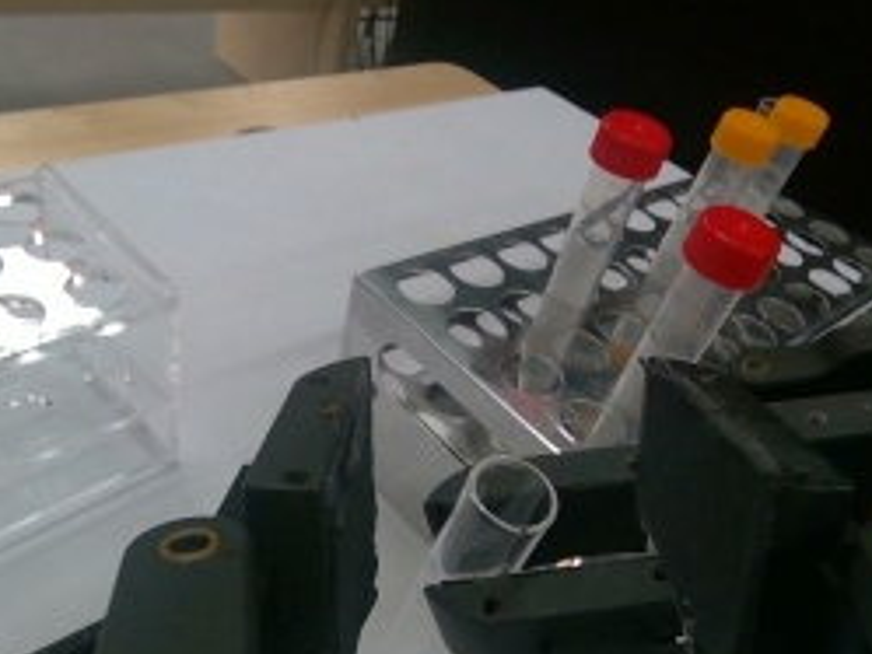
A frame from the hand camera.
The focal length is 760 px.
sensor-to-red cap seen at (635,141) distance: 21.0 centimetres
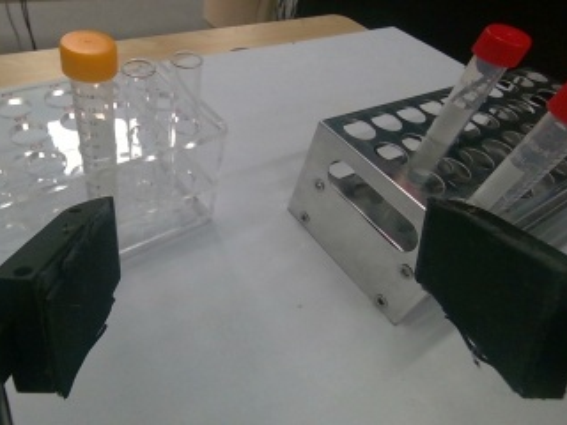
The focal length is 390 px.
sensor-to-red cap seen at (504,43) distance: 17.4 centimetres
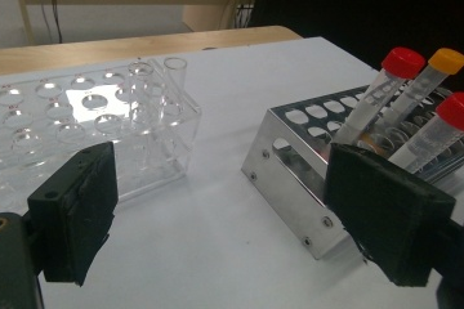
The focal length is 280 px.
sensor-to-red cap seen at (404,62) distance: 17.5 centimetres
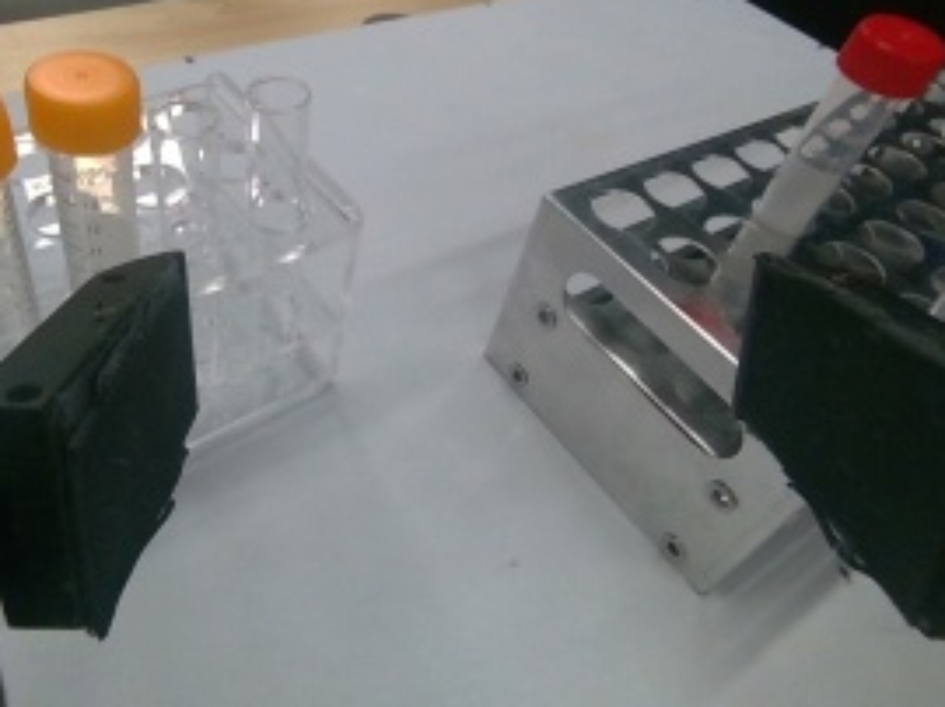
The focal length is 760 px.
sensor-to-red cap seen at (890,61) distance: 17.8 centimetres
